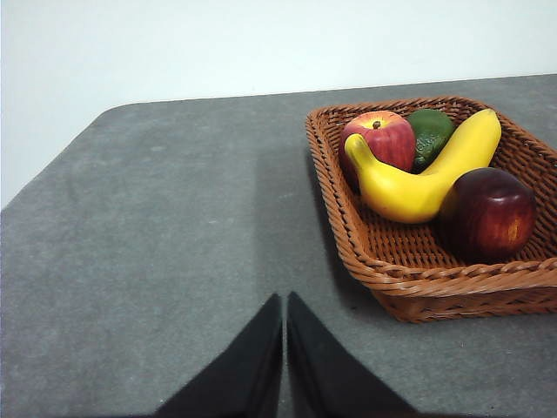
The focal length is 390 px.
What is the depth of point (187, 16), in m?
0.622
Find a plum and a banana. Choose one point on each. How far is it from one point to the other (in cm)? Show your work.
Plum: pixel (487, 215), depth ≈ 26.2 cm
Banana: pixel (428, 171), depth ≈ 33.0 cm
Offset across the image ≈ 3.8 cm
Depth offset = 33.0 - 26.2 = 6.8 cm
Distance = sqrt(offset across the image^2 + depth offset^2) = sqrt(3.8^2 + 6.8^2) = 7.8 cm
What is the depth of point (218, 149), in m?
0.513
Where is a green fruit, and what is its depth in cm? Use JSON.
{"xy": [432, 132], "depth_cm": 38.2}
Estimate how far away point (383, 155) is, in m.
0.336
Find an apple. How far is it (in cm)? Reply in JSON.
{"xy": [381, 139], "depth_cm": 33.9}
